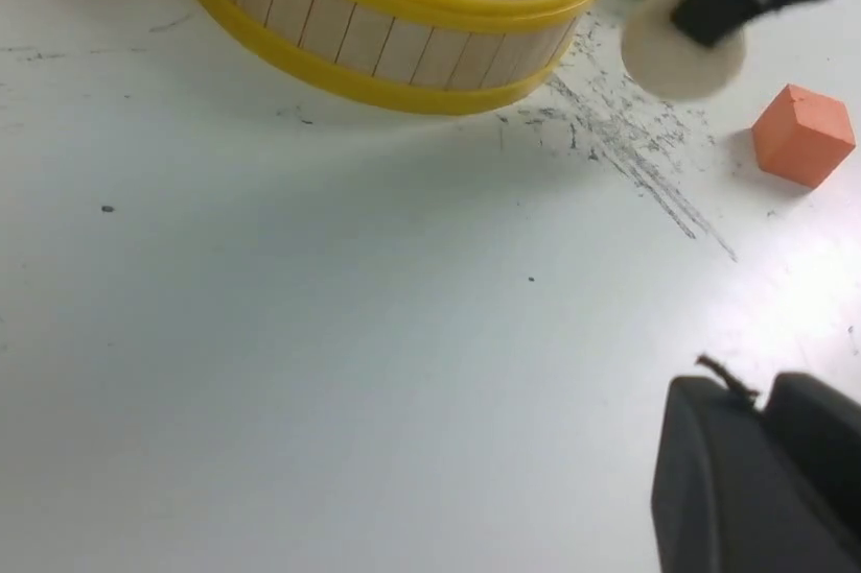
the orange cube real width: 5.0 cm
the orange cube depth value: 49.1 cm
